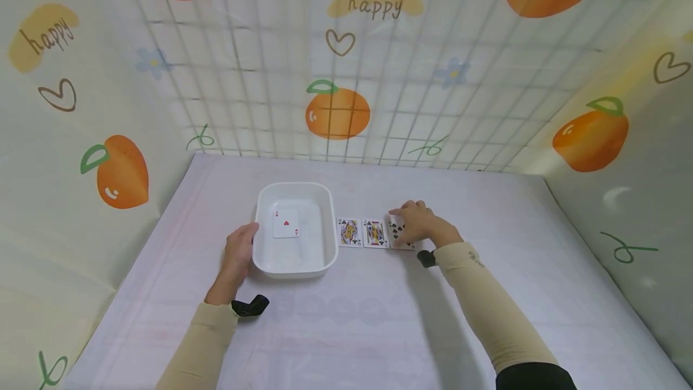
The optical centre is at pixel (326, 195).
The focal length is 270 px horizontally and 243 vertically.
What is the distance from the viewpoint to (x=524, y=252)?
1.964 ft

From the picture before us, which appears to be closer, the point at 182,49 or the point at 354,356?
the point at 354,356

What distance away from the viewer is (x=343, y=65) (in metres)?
0.55

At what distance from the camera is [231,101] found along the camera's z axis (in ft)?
2.13

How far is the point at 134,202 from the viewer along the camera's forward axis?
561 mm

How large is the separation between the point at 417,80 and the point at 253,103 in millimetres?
379

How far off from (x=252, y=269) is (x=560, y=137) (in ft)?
2.68

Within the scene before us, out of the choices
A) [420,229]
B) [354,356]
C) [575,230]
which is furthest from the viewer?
[575,230]

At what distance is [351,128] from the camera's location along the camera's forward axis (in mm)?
683

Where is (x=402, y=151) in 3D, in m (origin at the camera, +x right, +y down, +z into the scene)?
(0.210, -0.136, 0.741)

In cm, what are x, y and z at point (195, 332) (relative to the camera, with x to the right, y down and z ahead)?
(-19.7, 22.8, 40.5)

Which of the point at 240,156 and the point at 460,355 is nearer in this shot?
the point at 460,355

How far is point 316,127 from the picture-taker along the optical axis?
683 millimetres

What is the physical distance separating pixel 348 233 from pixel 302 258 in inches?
4.85

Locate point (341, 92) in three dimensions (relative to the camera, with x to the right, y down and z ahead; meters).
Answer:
(0.034, -0.255, 0.596)

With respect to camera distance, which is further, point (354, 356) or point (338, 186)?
point (338, 186)

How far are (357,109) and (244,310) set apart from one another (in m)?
0.52

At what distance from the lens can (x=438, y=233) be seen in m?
0.48

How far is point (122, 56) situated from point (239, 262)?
480 mm

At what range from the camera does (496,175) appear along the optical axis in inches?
30.85

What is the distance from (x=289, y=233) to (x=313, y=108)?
0.33m

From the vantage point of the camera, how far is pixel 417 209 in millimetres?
560

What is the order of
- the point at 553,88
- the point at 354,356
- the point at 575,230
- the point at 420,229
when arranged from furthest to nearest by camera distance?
the point at 575,230 → the point at 553,88 → the point at 420,229 → the point at 354,356
